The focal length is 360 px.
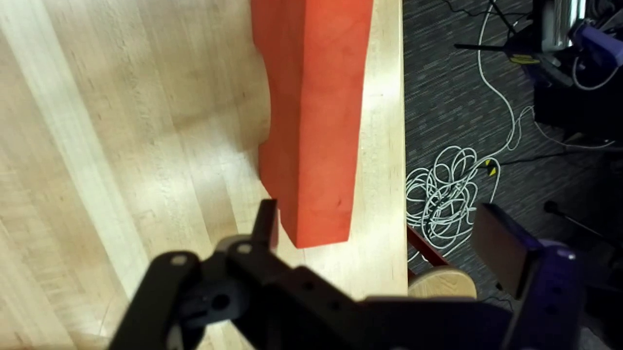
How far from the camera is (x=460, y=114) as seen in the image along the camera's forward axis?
1.775 m

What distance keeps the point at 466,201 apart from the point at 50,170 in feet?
6.804

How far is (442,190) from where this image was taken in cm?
192.1

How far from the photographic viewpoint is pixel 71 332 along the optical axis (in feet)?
1.009

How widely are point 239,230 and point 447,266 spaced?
842 millimetres

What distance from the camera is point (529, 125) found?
6.583 feet

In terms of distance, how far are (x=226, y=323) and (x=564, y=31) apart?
1.926 feet

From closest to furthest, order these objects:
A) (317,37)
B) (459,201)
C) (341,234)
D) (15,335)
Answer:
(317,37) → (341,234) → (15,335) → (459,201)

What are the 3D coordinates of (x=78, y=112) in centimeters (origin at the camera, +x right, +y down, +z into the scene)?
(-16.3, -4.4, 24.8)

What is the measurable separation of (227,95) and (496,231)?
21.4cm

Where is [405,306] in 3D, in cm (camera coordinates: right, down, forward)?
(2.4, 3.4, 9.3)

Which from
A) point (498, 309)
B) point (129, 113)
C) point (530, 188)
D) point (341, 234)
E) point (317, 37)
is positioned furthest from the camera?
point (530, 188)

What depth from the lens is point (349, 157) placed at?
20.5 centimetres

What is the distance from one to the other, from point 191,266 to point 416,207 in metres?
1.887

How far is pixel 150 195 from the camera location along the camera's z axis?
0.288 meters

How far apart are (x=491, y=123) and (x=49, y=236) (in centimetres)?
200.4

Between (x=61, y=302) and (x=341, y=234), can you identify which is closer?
(x=341, y=234)

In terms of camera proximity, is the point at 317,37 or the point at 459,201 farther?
the point at 459,201

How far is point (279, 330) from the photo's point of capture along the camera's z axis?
9.5cm

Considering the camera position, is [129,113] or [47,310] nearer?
[129,113]

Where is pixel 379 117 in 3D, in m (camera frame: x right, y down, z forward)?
(0.064, -0.055, 0.339)

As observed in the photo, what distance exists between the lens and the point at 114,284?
1.003 ft

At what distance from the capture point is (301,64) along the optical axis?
6.97 inches
